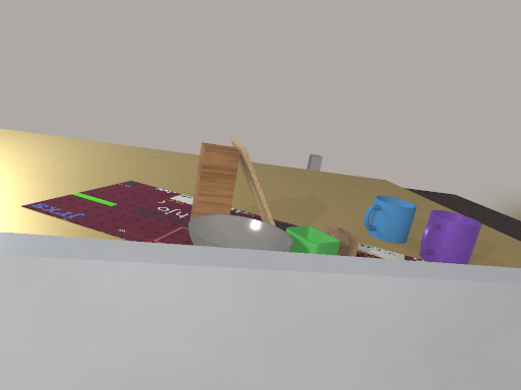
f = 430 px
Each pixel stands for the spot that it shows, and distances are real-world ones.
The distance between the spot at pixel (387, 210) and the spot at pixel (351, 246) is 17 centimetres.
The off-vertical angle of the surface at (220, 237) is 45°.
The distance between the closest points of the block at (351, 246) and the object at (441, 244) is 12 centimetres.
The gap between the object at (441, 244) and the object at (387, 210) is 4 centimetres.
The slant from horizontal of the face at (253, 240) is 47°.
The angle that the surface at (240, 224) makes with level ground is 66°.
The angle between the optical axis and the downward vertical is 76°.
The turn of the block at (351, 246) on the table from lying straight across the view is 82°.
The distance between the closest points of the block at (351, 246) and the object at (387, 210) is 8 centimetres.
